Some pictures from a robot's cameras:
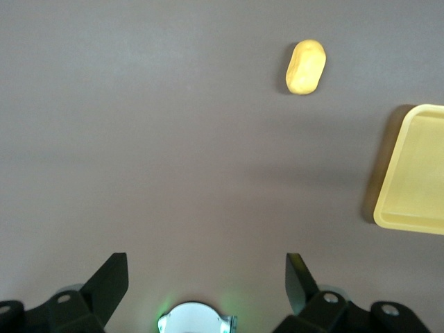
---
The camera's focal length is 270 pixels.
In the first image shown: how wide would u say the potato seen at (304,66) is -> 0.06 m
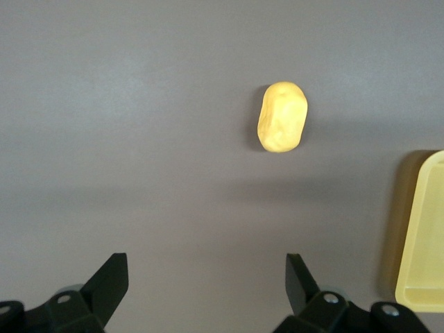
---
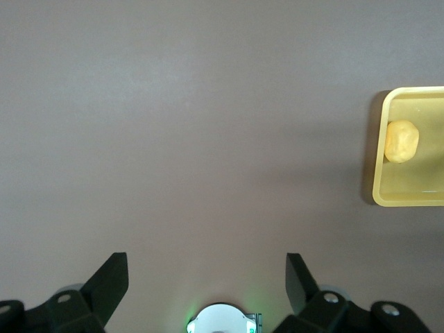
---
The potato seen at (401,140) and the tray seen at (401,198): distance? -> 0.15 m
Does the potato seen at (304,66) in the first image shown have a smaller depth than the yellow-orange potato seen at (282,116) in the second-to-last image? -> No
